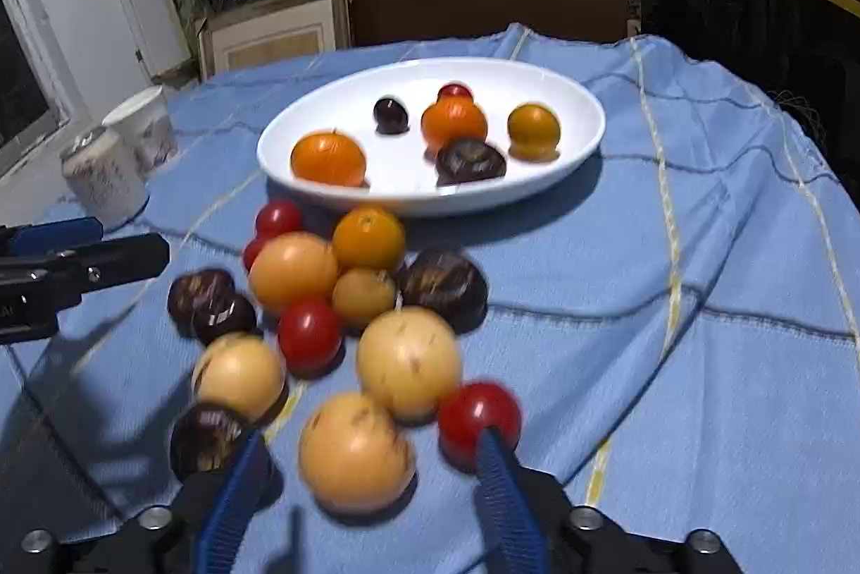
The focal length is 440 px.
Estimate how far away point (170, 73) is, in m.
1.323
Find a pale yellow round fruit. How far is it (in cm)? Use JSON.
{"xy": [356, 461], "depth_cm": 13.0}
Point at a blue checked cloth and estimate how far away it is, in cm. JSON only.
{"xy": [701, 331], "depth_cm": 16.2}
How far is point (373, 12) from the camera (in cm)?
109.2
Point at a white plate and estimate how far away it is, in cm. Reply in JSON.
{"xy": [399, 175], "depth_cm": 28.4}
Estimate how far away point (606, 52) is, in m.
0.409
